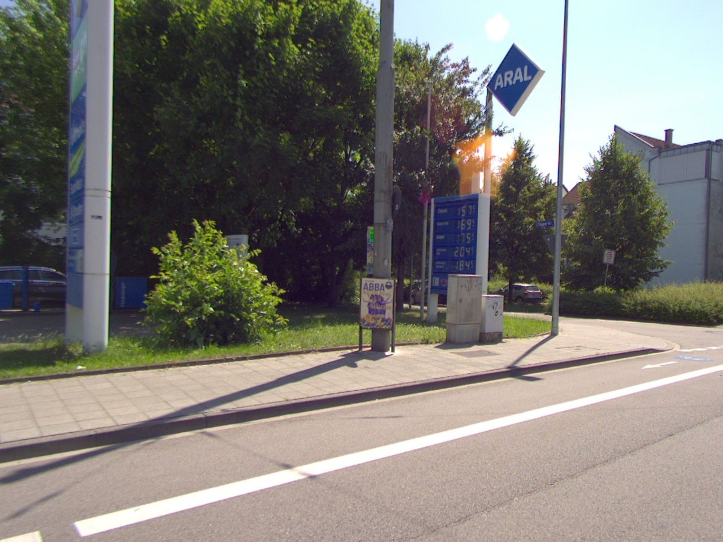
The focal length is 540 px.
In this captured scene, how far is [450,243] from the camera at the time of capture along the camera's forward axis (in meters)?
14.5

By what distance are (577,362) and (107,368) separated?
7760 millimetres

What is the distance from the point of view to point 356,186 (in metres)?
14.9

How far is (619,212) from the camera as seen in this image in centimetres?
2480

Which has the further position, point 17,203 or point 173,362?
point 17,203

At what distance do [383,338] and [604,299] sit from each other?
58.4 feet

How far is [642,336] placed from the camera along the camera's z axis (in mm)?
14429

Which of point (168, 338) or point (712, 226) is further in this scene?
point (712, 226)

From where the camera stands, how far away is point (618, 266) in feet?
81.5

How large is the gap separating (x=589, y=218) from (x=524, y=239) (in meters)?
7.44

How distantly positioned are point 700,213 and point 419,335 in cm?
3459

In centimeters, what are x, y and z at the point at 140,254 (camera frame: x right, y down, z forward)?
(-966, -69, 2439)

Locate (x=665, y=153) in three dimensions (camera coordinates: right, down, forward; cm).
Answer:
(2286, -851, 3902)

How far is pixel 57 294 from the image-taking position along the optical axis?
18424mm

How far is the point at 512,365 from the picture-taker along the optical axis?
879 cm

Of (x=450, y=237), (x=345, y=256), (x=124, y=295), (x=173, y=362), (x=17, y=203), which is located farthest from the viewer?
(x=17, y=203)

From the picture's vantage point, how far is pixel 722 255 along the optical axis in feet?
120

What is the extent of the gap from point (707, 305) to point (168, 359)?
20.6 meters

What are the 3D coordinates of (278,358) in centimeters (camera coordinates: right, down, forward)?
(-131, 133, 863)

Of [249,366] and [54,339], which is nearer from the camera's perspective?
[249,366]

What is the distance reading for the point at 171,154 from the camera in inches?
596

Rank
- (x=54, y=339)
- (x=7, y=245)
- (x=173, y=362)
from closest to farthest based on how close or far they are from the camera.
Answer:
(x=173, y=362), (x=54, y=339), (x=7, y=245)

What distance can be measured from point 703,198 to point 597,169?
15.2 m
